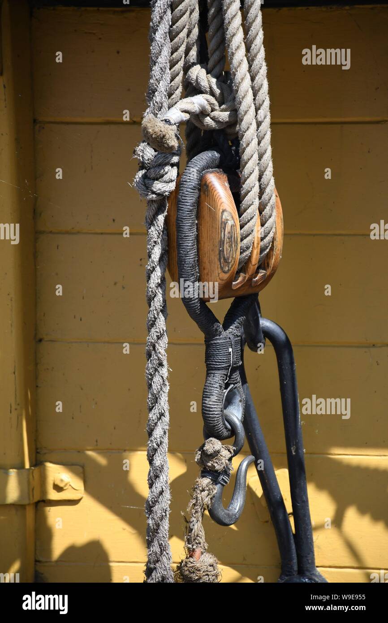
At what distance from the camera does the knotted rope bundle at (196,508) appear? (in feet) Number only. -> 4.7
distance camera the rope knot at (156,172)
(in feet) Number only. -> 4.6
What is the depth value of the double pulley block at (224,239)? (in feet) Number only. -> 4.6
Find the depth of the spot at (247,89). (in feet) Number only. -> 4.7
I need the actual distance from the knotted rope bundle at (196,508) to the rope knot at (156,172), not the on-screen one. (in feet) Number only. -> 1.8
Depth of the spot at (202,305) from the viewer? (in feet) Number only. -> 4.8
How far is the spot at (171,6) from where the picture was taken? (in feet) Number only. -> 4.7
